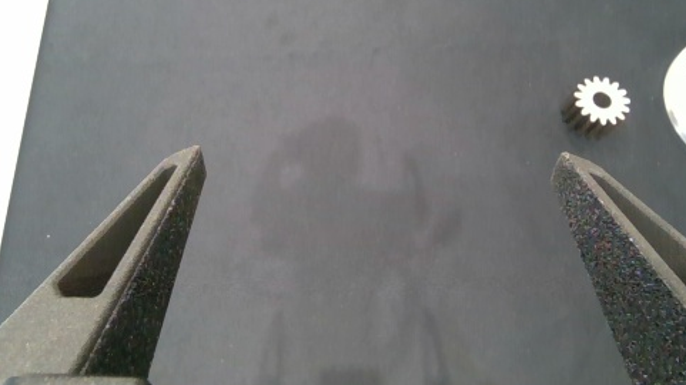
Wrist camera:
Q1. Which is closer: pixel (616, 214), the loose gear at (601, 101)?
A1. pixel (616, 214)

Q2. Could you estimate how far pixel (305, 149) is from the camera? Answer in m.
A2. 0.375 m

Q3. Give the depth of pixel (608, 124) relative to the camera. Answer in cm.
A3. 35.9 cm

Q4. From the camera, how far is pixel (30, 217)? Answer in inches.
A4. 14.0 in

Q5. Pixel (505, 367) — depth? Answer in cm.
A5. 32.4 cm

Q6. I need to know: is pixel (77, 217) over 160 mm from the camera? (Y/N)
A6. Y

